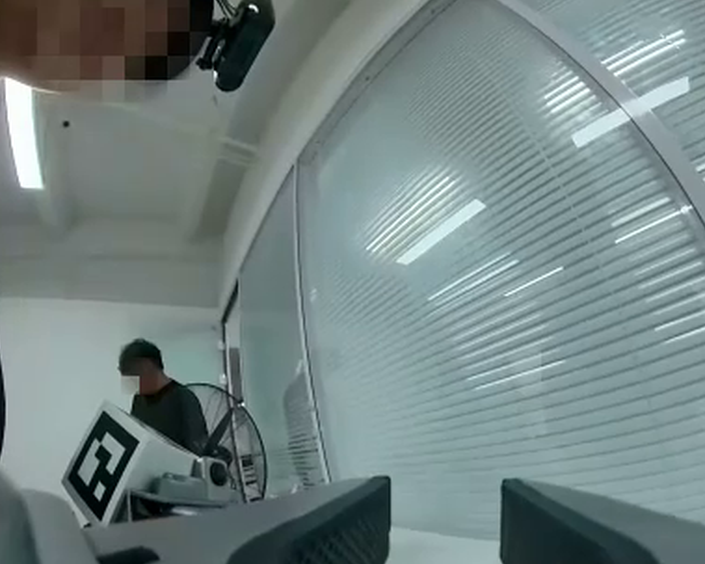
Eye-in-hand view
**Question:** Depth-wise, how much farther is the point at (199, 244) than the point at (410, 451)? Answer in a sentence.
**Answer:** Depth difference is 259.8 cm.

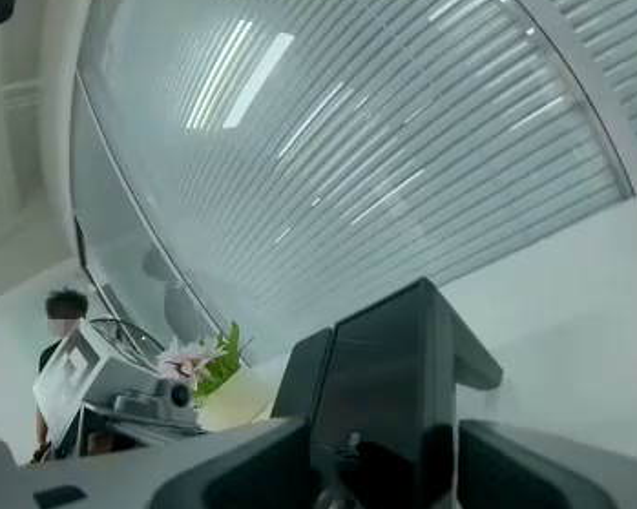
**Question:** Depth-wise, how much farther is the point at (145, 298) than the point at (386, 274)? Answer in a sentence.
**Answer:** Depth difference is 71.4 cm.

